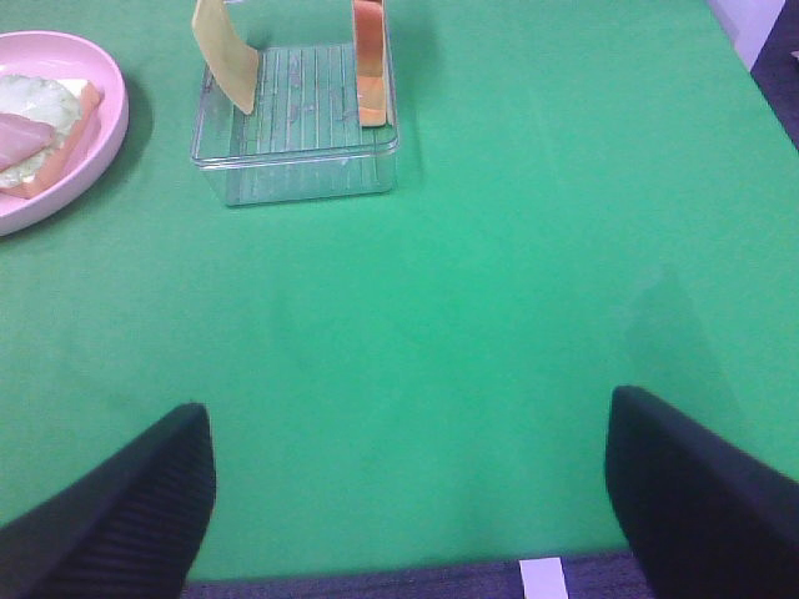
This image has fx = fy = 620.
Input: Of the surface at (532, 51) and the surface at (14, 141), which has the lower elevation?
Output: surface at (532, 51)
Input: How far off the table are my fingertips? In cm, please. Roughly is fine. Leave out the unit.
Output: 21
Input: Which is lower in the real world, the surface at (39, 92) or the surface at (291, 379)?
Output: surface at (291, 379)
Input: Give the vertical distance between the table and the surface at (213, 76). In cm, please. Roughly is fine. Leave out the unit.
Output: 4
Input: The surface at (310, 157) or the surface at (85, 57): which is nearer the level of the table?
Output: surface at (85, 57)
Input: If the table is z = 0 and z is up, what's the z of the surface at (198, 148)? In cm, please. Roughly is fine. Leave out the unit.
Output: 5
